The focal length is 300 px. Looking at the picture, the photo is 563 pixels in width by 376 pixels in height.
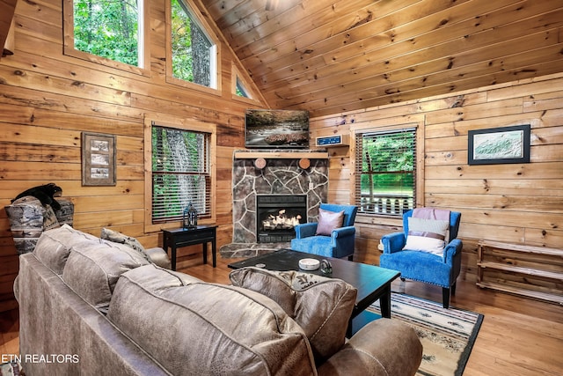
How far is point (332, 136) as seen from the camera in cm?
484

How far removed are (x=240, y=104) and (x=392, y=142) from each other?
2563 millimetres

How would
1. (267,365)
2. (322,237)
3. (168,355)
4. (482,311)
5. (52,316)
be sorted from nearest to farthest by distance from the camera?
(267,365), (168,355), (52,316), (482,311), (322,237)

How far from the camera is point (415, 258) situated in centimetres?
315

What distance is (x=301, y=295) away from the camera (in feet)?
3.34

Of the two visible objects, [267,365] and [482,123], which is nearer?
[267,365]

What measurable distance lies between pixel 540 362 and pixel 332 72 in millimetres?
3886

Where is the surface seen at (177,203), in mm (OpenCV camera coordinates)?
(-1558, 237, 4434)

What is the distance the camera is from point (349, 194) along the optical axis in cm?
492

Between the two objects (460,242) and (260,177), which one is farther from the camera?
(260,177)

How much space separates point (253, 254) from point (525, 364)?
341cm

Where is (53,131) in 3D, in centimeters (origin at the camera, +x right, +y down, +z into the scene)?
(-247, -61, 321)

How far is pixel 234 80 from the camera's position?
4.98 meters

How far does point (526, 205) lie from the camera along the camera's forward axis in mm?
3422

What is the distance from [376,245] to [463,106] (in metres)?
2.25

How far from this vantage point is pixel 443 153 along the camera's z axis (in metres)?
4.01

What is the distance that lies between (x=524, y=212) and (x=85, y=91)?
5.27 meters

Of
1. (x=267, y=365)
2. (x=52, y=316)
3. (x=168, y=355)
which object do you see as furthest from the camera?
(x=52, y=316)

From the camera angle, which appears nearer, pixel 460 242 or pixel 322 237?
pixel 460 242

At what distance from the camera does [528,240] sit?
3.40m

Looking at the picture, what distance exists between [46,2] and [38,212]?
91.1 inches

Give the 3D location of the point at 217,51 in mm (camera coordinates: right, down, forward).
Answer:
(-1021, -2184, 4750)

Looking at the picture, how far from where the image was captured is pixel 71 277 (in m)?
1.25
